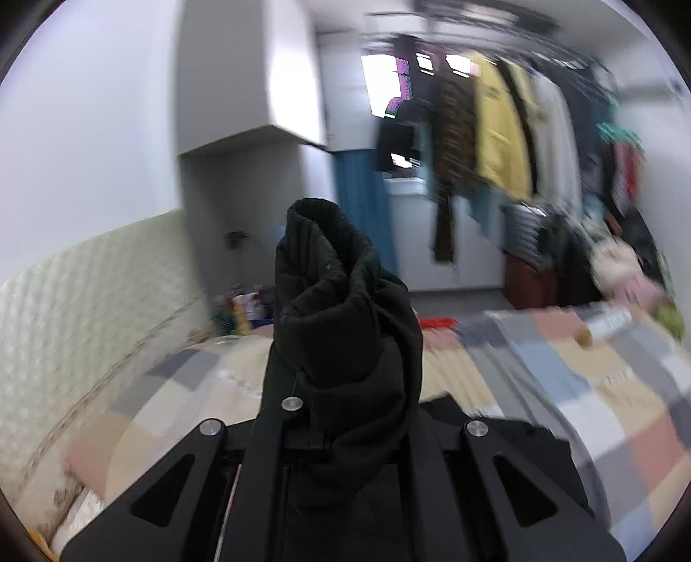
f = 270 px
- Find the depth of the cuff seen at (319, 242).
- 93 mm
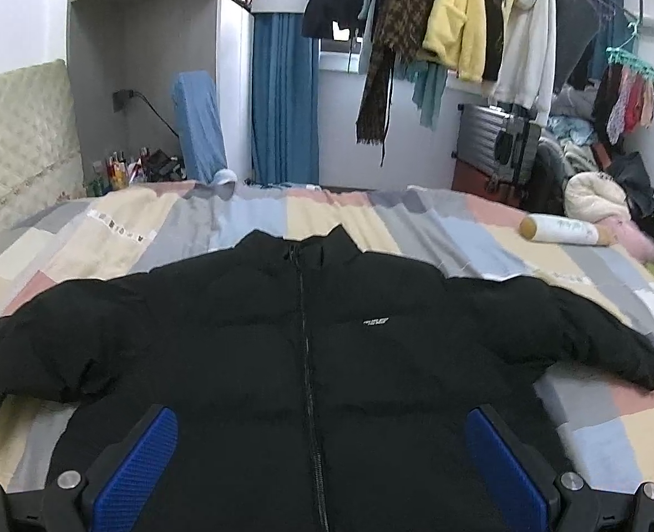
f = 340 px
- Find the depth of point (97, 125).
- 1010 mm
